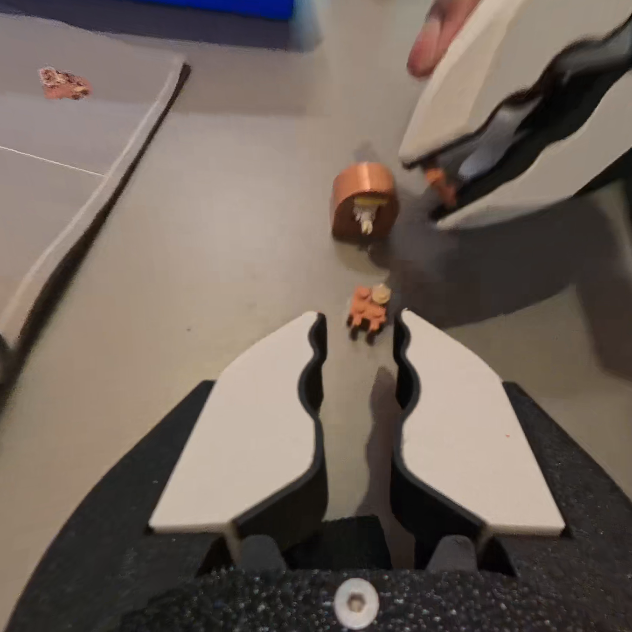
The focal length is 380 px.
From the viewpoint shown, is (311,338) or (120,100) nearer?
(311,338)

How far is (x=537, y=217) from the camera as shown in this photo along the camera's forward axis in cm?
22.6

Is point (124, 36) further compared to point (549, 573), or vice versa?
point (124, 36)

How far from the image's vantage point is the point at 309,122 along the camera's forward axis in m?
0.237

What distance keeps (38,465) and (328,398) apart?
105 millimetres

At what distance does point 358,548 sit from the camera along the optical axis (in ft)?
0.440

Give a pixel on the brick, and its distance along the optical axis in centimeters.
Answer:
(448, 193), 12.8 centimeters

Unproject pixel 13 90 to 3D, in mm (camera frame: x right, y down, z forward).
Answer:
(-144, -107, 214)

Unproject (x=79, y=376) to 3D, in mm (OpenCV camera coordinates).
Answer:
(-89, 25, 155)

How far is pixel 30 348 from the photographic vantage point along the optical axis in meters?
0.159

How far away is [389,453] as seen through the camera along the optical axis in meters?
0.151

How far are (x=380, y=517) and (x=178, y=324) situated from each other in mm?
116

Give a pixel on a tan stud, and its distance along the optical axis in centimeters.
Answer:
(382, 294), 17.1 centimeters

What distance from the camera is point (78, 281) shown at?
0.569 feet

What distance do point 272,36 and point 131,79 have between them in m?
0.099

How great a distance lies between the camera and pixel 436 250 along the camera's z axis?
0.670ft

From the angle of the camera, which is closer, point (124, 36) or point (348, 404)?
point (348, 404)

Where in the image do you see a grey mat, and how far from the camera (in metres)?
(35,151), 0.198 metres

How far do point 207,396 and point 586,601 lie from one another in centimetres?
8.0

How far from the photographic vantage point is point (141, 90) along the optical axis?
0.741 ft
